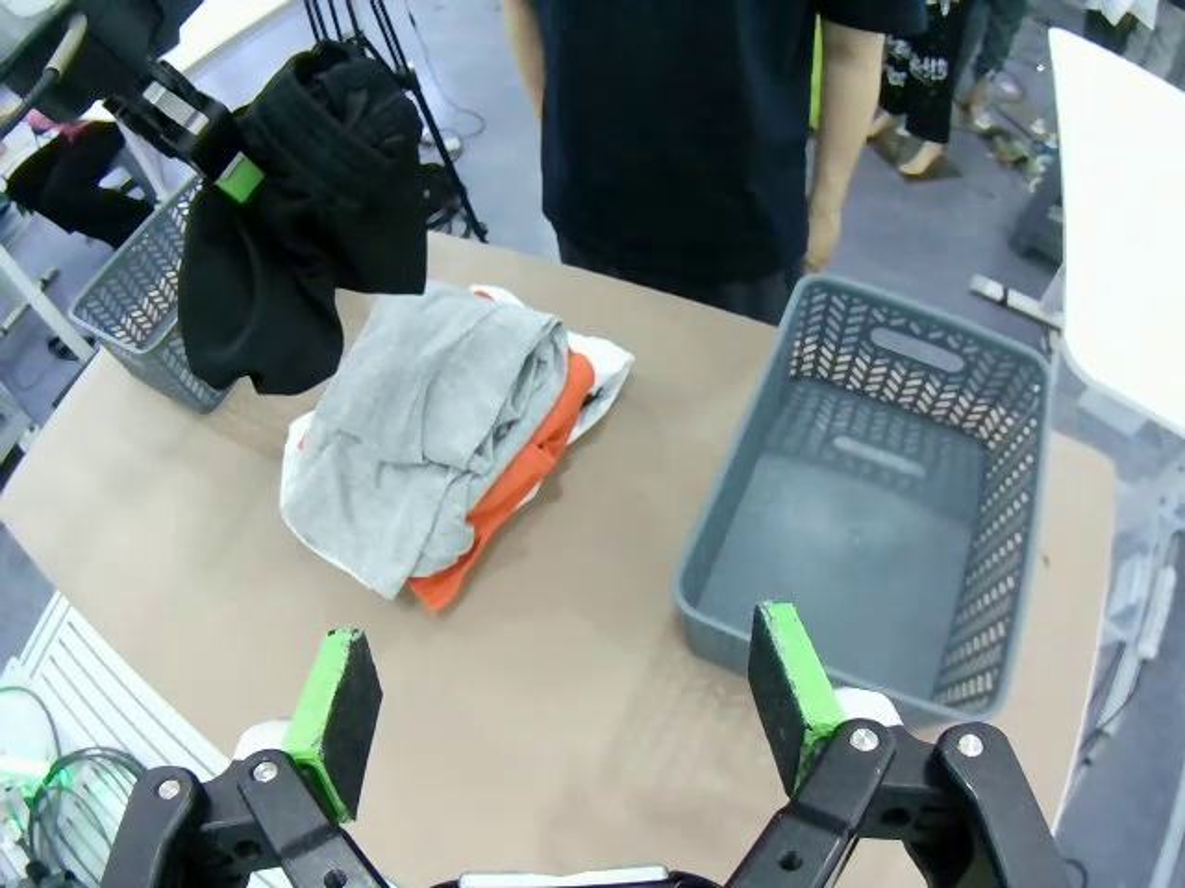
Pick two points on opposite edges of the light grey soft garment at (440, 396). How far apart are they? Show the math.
Real span ~ 23.8 cm
Edges: (344, 564), (494, 304)
Apparent span = sqrt((494 - 344)**2 + (564 - 304)**2) = 300 px
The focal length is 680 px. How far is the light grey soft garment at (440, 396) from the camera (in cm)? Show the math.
Depth = focal length * real span / apparent span = 680 * 23.8 / 300 = 53.9 cm
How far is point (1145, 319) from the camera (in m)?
0.632
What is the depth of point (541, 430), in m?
0.512
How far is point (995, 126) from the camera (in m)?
2.217
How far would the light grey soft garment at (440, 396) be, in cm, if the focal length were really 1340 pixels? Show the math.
Depth = focal length * real span / apparent span = 1340 * 23.8 / 300 = 106.3 cm
